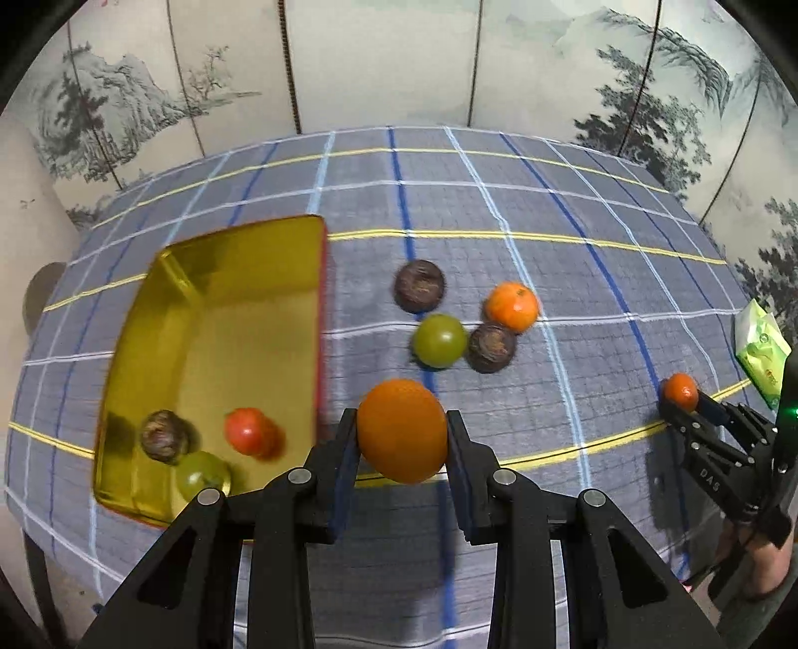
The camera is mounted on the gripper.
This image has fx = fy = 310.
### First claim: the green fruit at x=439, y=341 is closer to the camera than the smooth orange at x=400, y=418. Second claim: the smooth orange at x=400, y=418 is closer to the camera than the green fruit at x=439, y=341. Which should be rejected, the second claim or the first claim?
the first claim

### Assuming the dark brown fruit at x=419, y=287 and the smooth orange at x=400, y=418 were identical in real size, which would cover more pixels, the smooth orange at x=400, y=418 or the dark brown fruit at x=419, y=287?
the smooth orange

